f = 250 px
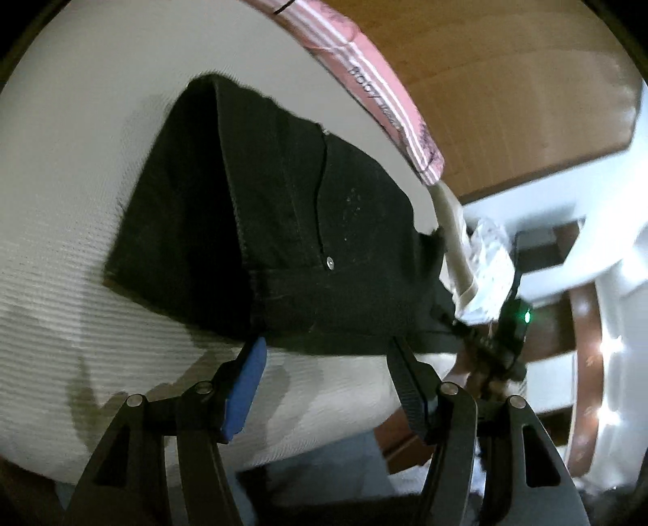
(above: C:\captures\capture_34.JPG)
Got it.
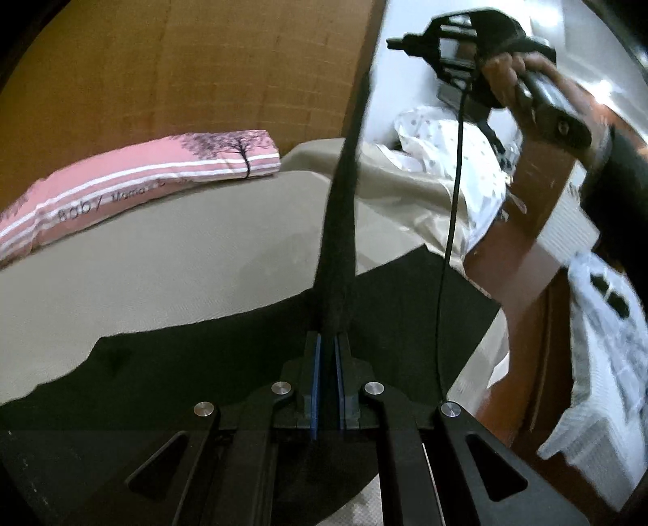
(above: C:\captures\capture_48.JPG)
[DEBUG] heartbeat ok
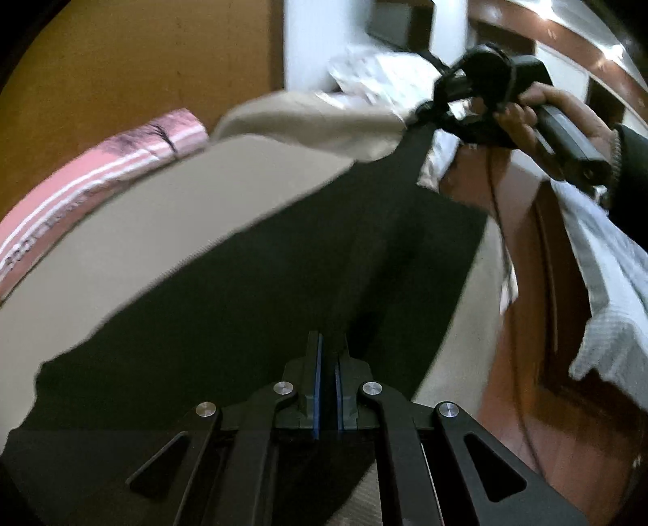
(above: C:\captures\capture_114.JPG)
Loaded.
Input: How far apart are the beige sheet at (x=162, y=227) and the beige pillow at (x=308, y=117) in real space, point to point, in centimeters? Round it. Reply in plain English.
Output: Roughly 46cm in a straight line.
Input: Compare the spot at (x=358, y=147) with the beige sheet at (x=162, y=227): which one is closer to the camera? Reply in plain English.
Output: It's the beige sheet at (x=162, y=227).
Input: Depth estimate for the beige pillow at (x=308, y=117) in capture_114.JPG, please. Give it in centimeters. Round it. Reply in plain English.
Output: 54cm, roughly.
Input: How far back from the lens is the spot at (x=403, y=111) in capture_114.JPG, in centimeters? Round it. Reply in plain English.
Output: It's roughly 57cm from the lens.
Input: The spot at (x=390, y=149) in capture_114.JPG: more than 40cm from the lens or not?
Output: Yes.
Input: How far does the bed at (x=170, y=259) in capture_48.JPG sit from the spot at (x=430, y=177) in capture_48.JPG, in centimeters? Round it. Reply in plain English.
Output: Approximately 72cm.
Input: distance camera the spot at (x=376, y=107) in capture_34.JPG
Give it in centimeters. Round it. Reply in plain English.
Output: I'd say 45cm.
